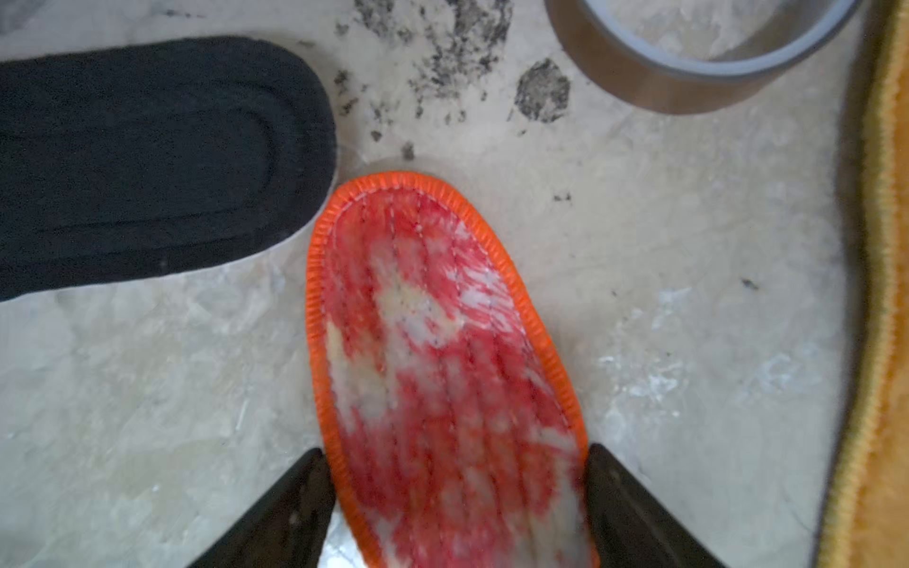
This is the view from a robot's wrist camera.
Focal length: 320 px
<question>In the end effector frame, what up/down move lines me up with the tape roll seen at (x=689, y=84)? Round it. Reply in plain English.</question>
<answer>About 9 cm up.</answer>
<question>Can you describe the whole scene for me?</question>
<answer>A dark two-fingered gripper reaches in from the bottom around a red and white stitched pad with an orange edge, shaped like an insole. A black insole-like piece lies at the left and a roll of tape sits at the top right, with part of an orange-yellow fabric item along the right edge. Everything rests on a pale, worn surface with dark stains.</answer>
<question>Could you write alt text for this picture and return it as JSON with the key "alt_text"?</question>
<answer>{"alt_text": "Dark gripper fingers around a red and white insole with an orange edge, near a black insole and a roll of tape on a stained pale surface"}</answer>
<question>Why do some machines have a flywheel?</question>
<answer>A flywheel stores rotational energy and helps keep the machine's speed steady.</answer>
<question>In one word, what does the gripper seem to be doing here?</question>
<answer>Grasping</answer>
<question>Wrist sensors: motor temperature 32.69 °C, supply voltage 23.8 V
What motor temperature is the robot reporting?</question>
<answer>32.69 °C</answer>
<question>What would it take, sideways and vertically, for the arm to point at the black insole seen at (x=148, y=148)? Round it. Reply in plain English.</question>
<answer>The move is 10 cm to the left and 8 cm up.</answer>
